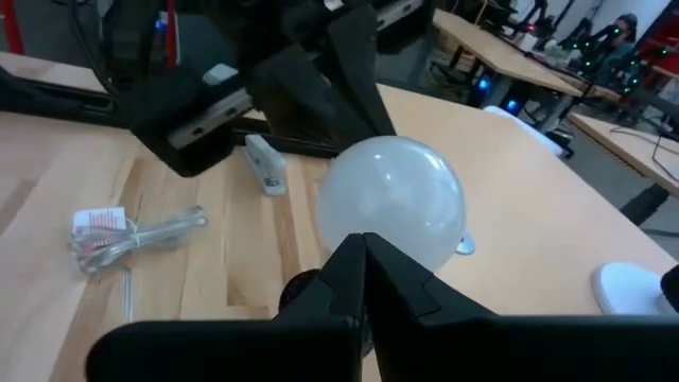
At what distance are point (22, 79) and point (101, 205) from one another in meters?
0.29

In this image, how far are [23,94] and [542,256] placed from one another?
883mm

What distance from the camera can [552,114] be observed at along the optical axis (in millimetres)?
2798

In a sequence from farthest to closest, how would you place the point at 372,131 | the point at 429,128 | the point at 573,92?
the point at 573,92
the point at 429,128
the point at 372,131

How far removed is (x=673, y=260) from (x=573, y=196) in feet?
0.78

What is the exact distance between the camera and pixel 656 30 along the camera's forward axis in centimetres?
335.5

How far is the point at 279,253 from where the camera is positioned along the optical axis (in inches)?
17.82

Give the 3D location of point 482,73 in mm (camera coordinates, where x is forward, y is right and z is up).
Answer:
(3345, 1405, 1112)

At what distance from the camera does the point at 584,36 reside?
9.392 feet

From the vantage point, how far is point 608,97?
279.2 centimetres

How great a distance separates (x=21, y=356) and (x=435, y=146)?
0.80 meters

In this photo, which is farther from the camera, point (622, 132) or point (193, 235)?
point (622, 132)

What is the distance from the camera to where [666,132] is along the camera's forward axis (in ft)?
13.45

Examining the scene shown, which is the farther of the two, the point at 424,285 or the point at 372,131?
the point at 372,131

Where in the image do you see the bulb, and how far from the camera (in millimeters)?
(393, 202), 130 millimeters

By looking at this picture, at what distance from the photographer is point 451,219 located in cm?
13.4

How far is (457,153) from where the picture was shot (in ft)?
2.86

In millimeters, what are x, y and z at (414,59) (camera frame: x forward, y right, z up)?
(3430, 759, 1275)
